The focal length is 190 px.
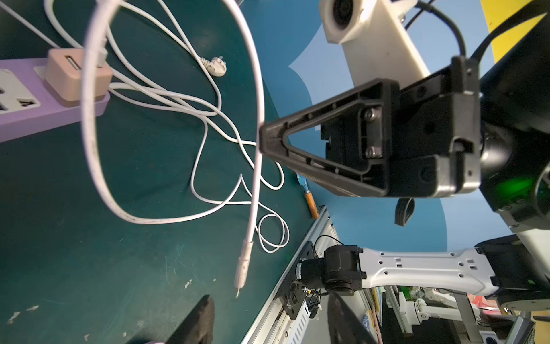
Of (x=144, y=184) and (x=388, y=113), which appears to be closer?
(x=388, y=113)

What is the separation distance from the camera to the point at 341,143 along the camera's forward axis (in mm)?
128

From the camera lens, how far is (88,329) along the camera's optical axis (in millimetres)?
180

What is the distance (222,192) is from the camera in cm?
35.0

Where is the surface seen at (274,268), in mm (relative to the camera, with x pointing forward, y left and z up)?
(403, -6, -158)

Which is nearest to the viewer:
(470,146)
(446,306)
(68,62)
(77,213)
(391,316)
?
(470,146)

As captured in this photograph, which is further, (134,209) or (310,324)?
(310,324)

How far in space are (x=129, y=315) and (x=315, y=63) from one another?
26.16 inches

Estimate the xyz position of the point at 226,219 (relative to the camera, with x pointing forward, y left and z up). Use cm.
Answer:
(34.1, 8.0, -5.4)

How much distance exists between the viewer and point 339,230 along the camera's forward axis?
0.717 metres

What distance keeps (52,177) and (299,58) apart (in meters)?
0.613

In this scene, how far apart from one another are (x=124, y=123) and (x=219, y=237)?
202mm

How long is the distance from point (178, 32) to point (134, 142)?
0.255 metres

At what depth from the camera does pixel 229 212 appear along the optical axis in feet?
1.153

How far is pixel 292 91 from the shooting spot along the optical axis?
0.623 meters

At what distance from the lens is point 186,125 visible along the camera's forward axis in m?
0.330

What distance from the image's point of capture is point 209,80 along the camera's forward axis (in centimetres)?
40.8

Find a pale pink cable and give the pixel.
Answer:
(253,208)
